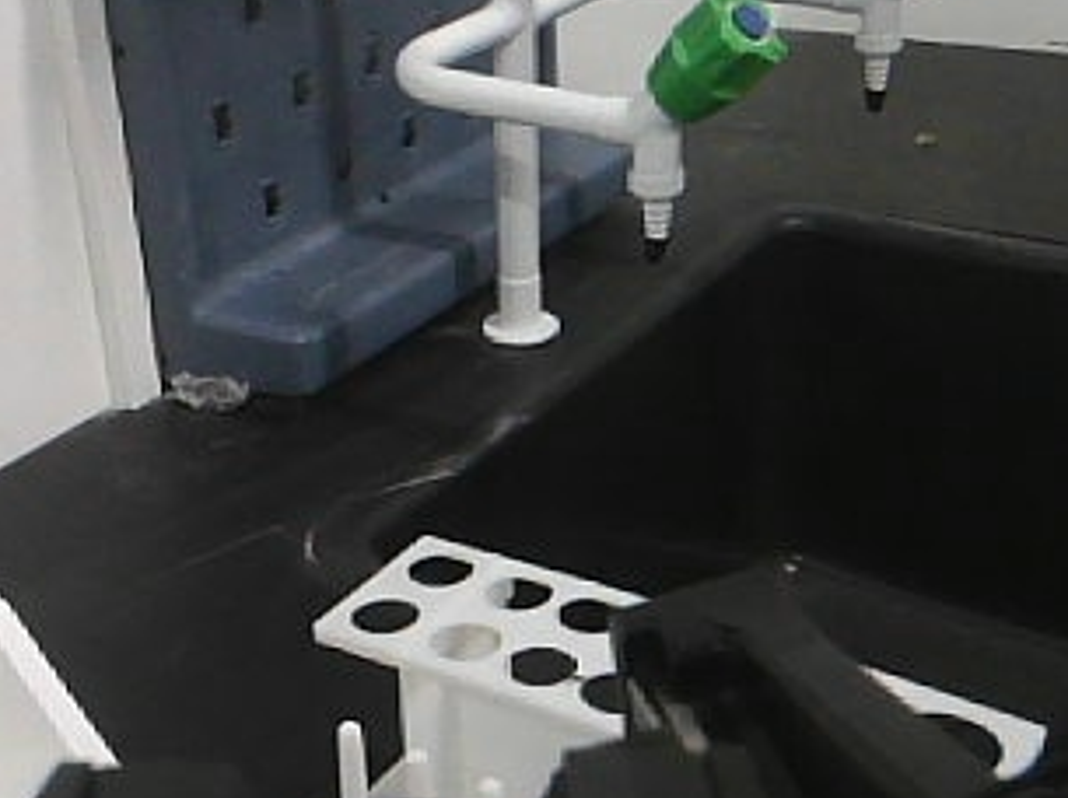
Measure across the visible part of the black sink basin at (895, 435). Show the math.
Actual size: about 22.5 cm
Endpoints: (872, 581), (928, 232)
Size in the image = sqrt((928 - 872)^2 + (581 - 232)^2) = 353 px
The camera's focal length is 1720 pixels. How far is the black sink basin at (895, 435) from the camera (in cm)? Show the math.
Depth = focal length * actual size / size in the image = 1720 * 22.5 / 353 = 109.6 cm
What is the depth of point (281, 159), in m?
0.98
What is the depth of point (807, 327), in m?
1.12
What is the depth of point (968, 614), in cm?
105.2
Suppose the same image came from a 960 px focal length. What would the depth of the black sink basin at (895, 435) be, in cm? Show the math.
Depth = focal length * actual size / size in the image = 960 * 22.5 / 353 = 61.2 cm
